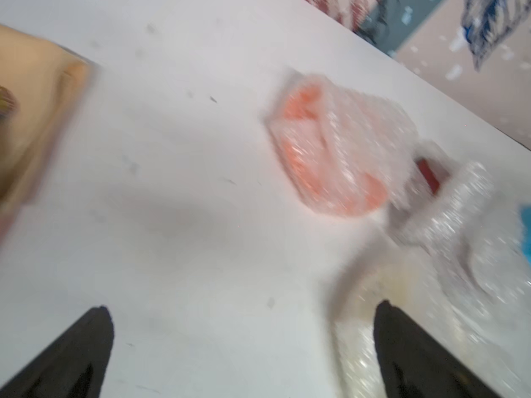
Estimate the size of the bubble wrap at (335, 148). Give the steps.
Actual span ≈ 16.2 cm
Edges: (268, 124), (409, 176)
Span in pixels = √((409 - 268)² + (176 - 124)²) = 150 px
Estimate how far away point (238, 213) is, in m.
0.26
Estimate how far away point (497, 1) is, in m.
0.41
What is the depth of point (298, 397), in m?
0.22
